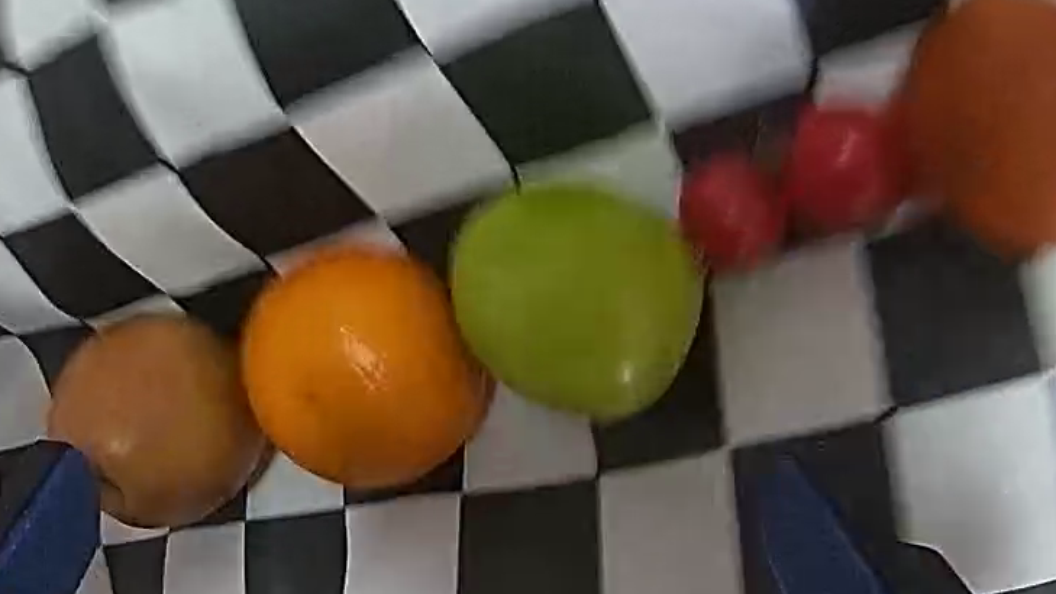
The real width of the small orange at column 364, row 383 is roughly 0.06 m.
